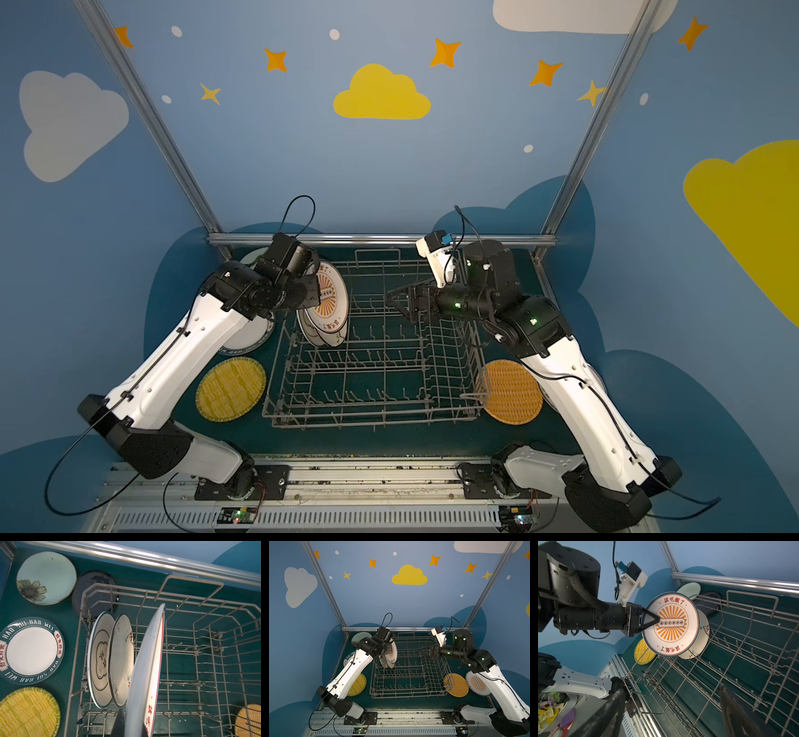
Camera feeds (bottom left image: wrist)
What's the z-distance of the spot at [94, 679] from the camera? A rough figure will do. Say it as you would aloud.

seventeen centimetres

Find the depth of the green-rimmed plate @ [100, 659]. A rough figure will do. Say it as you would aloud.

twenty centimetres

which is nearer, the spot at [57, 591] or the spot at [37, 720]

the spot at [37, 720]

